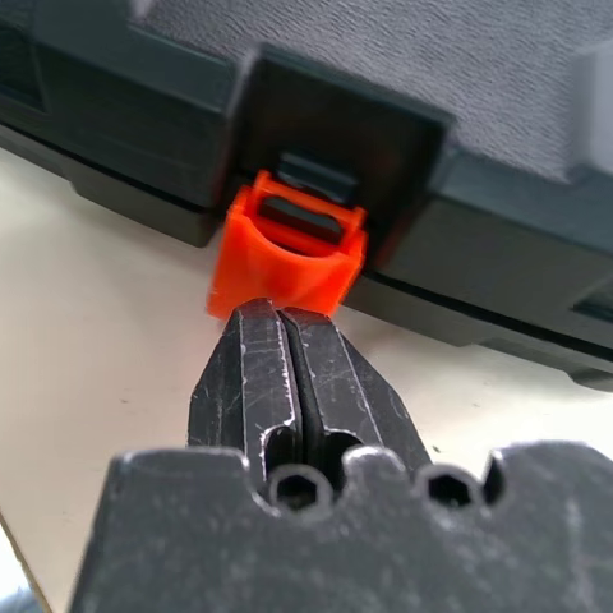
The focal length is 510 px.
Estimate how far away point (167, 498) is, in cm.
4.9
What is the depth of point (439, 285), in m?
0.10
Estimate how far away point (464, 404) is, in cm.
13.0
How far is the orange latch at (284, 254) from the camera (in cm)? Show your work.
True span: about 2.6 cm
Endpoints: (223, 240), (360, 272)
Apparent span = sqrt((360 - 223)^2 + (272 - 240)^2) = 141 px
Depth = focal length * true span / apparent span = 510 * 2.6 / 141 = 9.4 cm
